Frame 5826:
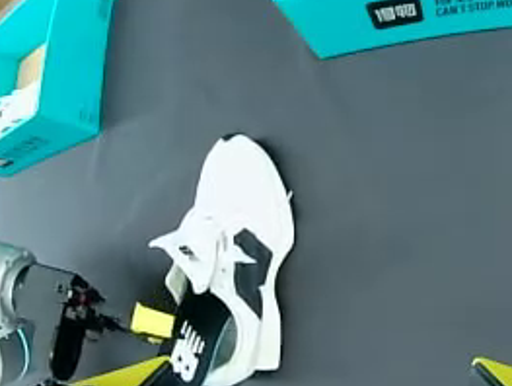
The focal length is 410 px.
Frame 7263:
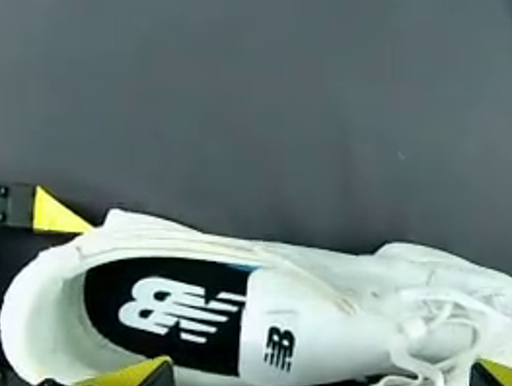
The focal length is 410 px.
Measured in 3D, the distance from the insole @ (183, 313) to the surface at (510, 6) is 372 mm.
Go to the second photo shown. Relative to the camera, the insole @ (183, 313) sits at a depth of 187 mm.
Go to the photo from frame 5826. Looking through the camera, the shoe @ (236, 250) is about 424 mm away.
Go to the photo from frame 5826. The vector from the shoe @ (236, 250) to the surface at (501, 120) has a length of 320 mm.
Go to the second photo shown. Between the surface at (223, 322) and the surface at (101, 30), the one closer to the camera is the surface at (223, 322).
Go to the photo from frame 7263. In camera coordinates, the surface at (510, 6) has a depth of 300 mm.
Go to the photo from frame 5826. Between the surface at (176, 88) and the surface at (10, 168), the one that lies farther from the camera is the surface at (10, 168).
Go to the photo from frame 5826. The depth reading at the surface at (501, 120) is 383 mm.
